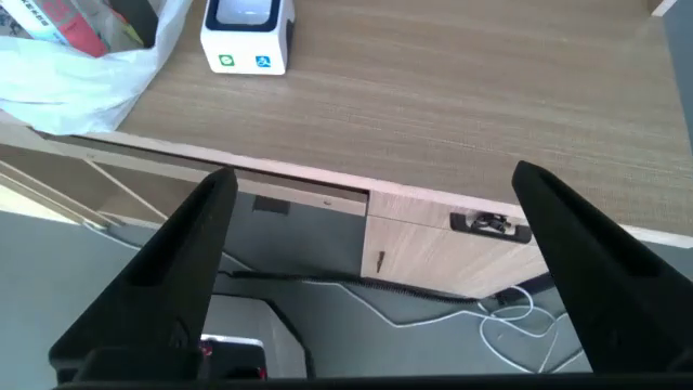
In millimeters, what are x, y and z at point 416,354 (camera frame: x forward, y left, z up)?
(1016, -202, -467)

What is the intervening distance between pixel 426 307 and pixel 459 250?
0.506 meters

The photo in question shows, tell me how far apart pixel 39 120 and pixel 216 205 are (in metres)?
0.442

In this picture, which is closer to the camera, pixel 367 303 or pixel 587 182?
pixel 587 182

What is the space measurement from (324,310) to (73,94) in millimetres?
841

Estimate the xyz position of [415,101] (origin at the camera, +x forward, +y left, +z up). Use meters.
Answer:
(0.448, -0.087, 0.117)

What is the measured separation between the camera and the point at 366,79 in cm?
46.3

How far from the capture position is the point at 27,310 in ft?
3.480

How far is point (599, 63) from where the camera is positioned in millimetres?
475

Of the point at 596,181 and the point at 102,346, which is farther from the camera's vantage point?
the point at 596,181

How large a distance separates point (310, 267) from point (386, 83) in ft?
2.480

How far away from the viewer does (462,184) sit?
1.322ft

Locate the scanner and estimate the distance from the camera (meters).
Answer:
[248,35], 0.416 meters

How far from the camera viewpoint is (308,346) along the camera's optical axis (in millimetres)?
1021

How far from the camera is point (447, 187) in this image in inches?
15.80

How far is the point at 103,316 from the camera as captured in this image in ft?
0.218

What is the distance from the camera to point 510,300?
3.488 feet

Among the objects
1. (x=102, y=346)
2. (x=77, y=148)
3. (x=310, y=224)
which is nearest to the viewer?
(x=102, y=346)
